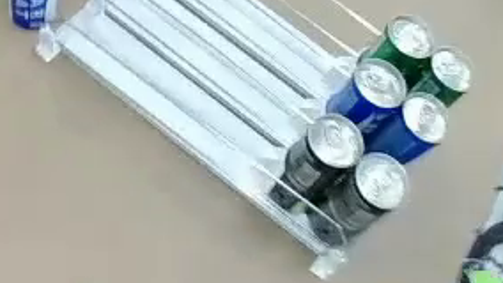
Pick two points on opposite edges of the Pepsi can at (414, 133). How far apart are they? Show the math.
Physical size: about 4.5 cm
Opposite edges: (393, 115), (430, 148)
Size in pixels = sqrt((430 - 393)^2 + (148 - 115)^2) = 50 px
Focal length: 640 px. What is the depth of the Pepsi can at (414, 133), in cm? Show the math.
Distance = focal length * physical size / size in pixels = 640 * 4.5 / 50 = 57.6 cm
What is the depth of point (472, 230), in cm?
69.9
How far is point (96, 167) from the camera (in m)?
0.61
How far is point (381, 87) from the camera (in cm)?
57.1
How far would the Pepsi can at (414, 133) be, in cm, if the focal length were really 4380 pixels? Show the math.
Distance = focal length * physical size / size in pixels = 4380 * 4.5 / 50 = 394.2 cm
